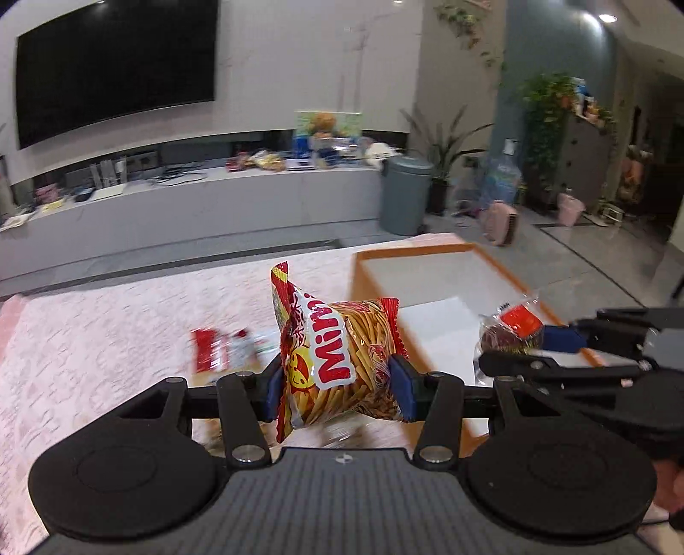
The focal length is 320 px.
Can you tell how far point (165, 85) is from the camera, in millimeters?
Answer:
1118 millimeters
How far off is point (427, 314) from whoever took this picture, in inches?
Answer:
20.0 inches
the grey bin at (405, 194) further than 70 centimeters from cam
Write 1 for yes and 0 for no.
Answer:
1
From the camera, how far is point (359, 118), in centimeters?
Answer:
166.7 centimeters
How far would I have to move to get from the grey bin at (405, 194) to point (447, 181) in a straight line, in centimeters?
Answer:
54.4 centimeters
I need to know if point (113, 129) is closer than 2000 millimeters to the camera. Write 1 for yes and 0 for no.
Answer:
1
